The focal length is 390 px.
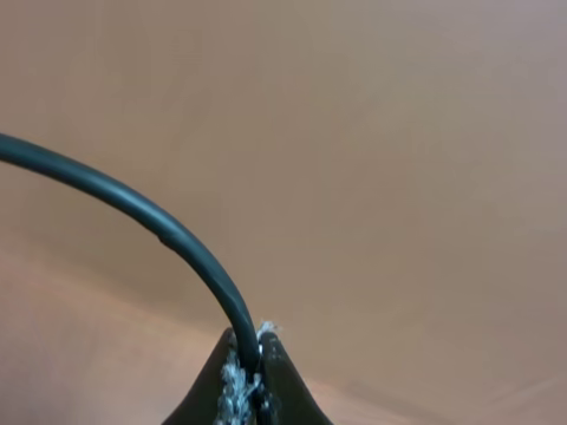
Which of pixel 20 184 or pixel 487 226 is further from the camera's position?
pixel 20 184

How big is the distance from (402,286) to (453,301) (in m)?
0.05

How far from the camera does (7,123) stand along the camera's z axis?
0.29m

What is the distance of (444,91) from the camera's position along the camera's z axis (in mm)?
239

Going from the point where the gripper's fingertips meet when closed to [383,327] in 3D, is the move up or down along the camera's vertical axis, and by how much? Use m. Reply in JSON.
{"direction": "down", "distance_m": 0.077}

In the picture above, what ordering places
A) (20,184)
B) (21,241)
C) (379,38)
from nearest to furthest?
(379,38)
(20,184)
(21,241)

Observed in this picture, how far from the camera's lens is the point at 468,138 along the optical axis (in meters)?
0.26

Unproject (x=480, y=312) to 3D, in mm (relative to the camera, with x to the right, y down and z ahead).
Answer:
(172, 88, 348)

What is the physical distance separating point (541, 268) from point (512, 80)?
0.16 metres

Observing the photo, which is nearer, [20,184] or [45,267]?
[20,184]

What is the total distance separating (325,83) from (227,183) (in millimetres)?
106

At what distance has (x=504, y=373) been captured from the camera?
395 millimetres

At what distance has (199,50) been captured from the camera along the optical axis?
240 millimetres

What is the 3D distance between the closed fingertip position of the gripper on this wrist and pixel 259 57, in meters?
0.19

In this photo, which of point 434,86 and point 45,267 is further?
point 45,267

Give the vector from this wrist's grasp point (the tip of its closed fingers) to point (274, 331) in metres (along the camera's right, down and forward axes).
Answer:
(-0.002, 0.087, 0.297)

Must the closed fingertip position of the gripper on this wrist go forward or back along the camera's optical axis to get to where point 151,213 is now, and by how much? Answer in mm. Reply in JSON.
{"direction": "back", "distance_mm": 24}

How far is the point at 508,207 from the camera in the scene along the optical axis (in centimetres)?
28.3

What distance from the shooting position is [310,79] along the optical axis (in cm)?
24.4

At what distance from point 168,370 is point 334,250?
0.20 m

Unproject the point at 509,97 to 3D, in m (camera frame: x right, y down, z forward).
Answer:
(0.135, -0.069, 0.238)

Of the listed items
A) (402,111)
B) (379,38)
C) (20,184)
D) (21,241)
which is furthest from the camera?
(21,241)

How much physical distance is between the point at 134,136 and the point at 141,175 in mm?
34

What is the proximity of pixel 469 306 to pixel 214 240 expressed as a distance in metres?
0.23

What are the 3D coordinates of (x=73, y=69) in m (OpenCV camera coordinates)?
(-0.146, -0.100, 0.256)

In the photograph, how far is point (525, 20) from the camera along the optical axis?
0.699 ft

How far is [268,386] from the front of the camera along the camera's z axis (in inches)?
2.56
